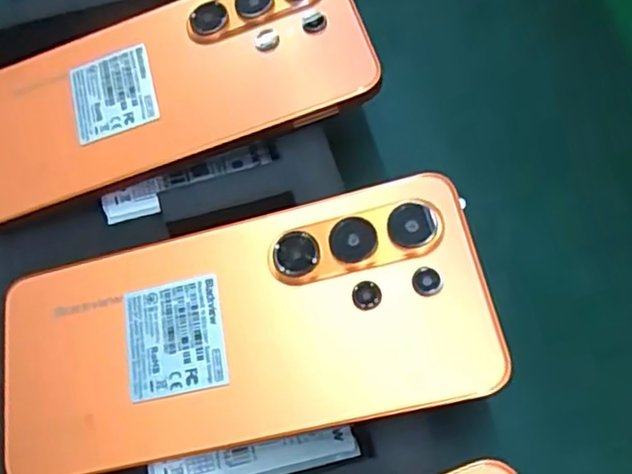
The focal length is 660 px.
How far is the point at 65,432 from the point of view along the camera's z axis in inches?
8.60

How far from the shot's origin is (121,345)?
0.229 meters

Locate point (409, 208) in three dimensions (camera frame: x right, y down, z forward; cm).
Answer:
(3.1, -0.9, 22.7)

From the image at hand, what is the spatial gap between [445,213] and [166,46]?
137 millimetres

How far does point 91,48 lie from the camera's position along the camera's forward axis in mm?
283

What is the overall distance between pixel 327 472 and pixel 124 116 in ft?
0.518

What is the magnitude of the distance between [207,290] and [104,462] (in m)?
0.066

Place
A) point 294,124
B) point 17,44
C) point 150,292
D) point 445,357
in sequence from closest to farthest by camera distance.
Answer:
point 445,357 → point 150,292 → point 294,124 → point 17,44

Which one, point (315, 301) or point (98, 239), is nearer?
point (315, 301)

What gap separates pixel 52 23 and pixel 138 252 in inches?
4.71

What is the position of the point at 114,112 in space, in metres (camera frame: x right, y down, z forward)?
(-0.083, -0.051, 0.266)

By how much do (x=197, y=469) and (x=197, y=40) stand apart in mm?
169

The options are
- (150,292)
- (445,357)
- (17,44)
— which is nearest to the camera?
(445,357)

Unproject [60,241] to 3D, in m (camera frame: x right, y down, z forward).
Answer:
(-0.106, 0.002, 0.266)

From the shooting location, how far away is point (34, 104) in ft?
0.911

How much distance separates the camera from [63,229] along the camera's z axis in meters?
0.268

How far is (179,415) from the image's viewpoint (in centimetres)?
21.5

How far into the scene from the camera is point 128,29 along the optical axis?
11.09 inches

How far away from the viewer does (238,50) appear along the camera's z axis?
0.881ft

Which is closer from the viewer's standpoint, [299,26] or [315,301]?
[315,301]

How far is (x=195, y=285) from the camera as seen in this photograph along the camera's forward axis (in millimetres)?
231

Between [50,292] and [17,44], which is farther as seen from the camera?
[17,44]

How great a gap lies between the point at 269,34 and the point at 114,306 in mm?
124
